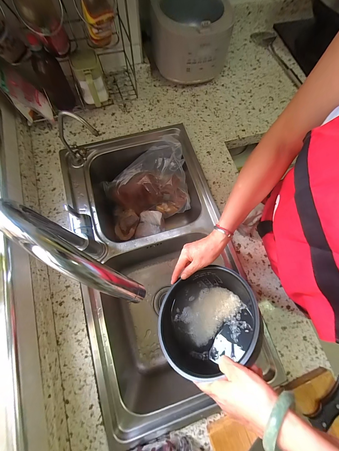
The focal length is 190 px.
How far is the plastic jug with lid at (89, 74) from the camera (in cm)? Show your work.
Opposite edges: (79, 49), (100, 106)
Physical size ≈ 17.3 cm
Size in the image = √((100 − 79)² + (106 − 49)²) = 61 px
Depth = focal length × physical size ÷ size in the image = 190 × 17.3 ÷ 61 = 53.9 cm
